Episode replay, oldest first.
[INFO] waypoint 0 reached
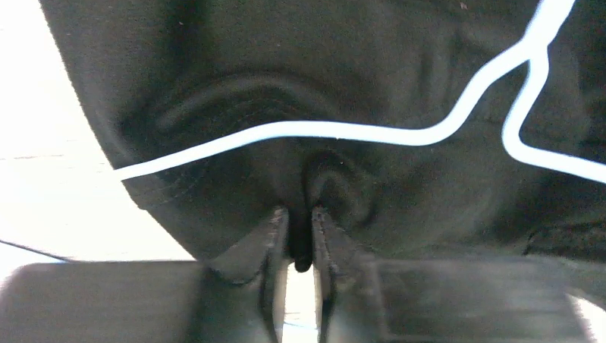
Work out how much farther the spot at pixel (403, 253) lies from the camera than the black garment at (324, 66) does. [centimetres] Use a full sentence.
The difference in camera distance, the spot at pixel (403, 253) minus the black garment at (324, 66), is 2.2 centimetres.
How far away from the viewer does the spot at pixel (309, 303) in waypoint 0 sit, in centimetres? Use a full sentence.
The spot at pixel (309, 303) in waypoint 0 sits 16.3 centimetres from the camera.
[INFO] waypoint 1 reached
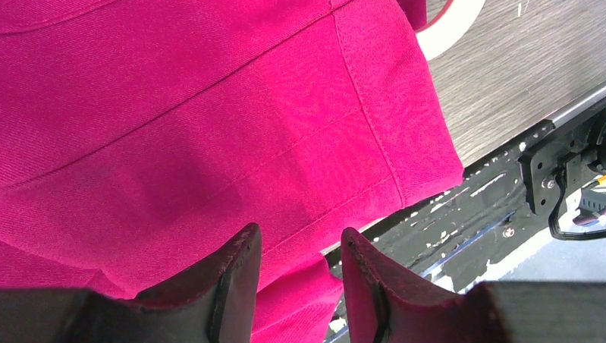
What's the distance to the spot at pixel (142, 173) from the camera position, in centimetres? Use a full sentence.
The estimated depth of the spot at pixel (142, 173) from the camera is 14.8 centimetres.
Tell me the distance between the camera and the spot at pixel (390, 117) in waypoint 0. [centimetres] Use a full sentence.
In camera coordinates, the spot at pixel (390, 117) in waypoint 0 has a depth of 13.7 centimetres.
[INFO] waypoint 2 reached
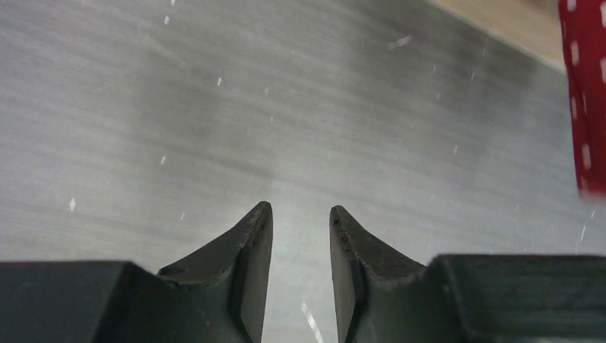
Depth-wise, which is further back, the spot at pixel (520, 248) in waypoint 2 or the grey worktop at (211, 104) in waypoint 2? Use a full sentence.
Of the pair the spot at pixel (520, 248) in waypoint 2 and the grey worktop at (211, 104) in waypoint 2, the one farther out is the spot at pixel (520, 248) in waypoint 2.
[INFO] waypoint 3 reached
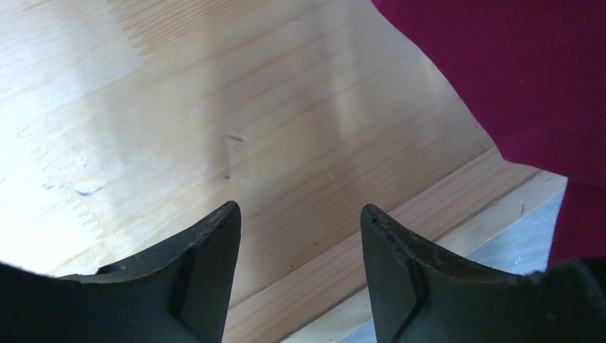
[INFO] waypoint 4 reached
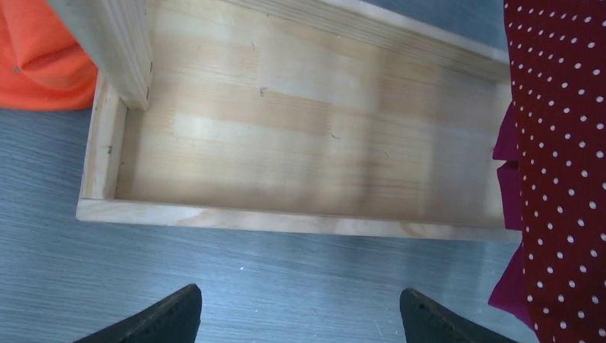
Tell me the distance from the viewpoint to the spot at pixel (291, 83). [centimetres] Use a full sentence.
Seen from the camera, the spot at pixel (291, 83) lies at a depth of 33.5 centimetres.
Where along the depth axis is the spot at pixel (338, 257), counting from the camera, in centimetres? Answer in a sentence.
The distance between the camera and the spot at pixel (338, 257) comes out to 38.2 centimetres.
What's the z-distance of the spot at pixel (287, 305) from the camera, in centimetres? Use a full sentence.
The z-distance from the camera to the spot at pixel (287, 305) is 36.5 centimetres.
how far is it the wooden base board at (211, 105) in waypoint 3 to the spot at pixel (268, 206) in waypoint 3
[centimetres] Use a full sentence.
The distance of the wooden base board at (211, 105) in waypoint 3 from the spot at pixel (268, 206) in waypoint 3 is about 5.7 centimetres.
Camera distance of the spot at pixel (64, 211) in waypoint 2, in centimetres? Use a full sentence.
From the lens, the spot at pixel (64, 211) in waypoint 2 is about 23.3 centimetres away.
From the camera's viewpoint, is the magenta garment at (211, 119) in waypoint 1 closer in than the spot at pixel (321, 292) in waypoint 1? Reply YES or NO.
YES
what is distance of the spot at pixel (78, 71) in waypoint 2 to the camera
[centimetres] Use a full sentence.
The spot at pixel (78, 71) in waypoint 2 is at a depth of 22.7 centimetres.
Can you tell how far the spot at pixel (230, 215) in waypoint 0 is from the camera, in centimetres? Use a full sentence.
The distance between the lens and the spot at pixel (230, 215) in waypoint 0 is 14.3 centimetres.
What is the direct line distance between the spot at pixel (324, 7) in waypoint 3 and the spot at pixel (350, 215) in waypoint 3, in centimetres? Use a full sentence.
The distance from the spot at pixel (324, 7) in waypoint 3 to the spot at pixel (350, 215) in waypoint 3 is 10.8 centimetres.
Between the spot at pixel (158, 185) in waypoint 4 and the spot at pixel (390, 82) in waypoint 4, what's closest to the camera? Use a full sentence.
Out of the spot at pixel (158, 185) in waypoint 4 and the spot at pixel (390, 82) in waypoint 4, closest to the camera is the spot at pixel (158, 185) in waypoint 4.
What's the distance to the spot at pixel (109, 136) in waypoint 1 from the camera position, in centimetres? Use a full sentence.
The distance between the lens and the spot at pixel (109, 136) in waypoint 1 is 14.0 centimetres.
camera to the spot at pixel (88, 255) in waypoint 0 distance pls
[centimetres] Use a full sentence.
The range from the camera to the spot at pixel (88, 255) in waypoint 0 is 15.2 centimetres.
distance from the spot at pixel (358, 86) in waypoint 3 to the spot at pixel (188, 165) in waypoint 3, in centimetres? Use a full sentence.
The 3D distance between the spot at pixel (358, 86) in waypoint 3 and the spot at pixel (188, 165) in waypoint 3 comes to 9.4 centimetres.
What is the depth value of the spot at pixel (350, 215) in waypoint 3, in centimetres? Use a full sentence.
The range from the camera to the spot at pixel (350, 215) in waypoint 3 is 18.0 centimetres.
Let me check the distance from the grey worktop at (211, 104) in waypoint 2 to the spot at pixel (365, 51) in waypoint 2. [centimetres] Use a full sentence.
The segment joining the grey worktop at (211, 104) in waypoint 2 and the spot at pixel (365, 51) in waypoint 2 has a length of 13.6 centimetres.
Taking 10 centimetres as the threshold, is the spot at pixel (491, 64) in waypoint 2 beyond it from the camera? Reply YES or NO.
YES
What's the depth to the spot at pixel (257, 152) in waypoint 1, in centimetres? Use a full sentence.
The depth at the spot at pixel (257, 152) in waypoint 1 is 16.1 centimetres.
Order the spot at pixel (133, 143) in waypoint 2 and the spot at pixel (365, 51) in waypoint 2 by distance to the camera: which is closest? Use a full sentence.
Of the spot at pixel (133, 143) in waypoint 2 and the spot at pixel (365, 51) in waypoint 2, the one in front from the camera's view is the spot at pixel (133, 143) in waypoint 2.
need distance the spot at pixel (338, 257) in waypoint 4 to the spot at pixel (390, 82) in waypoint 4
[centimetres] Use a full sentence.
The Euclidean distance from the spot at pixel (338, 257) in waypoint 4 to the spot at pixel (390, 82) in waypoint 4 measures 21.2 centimetres.
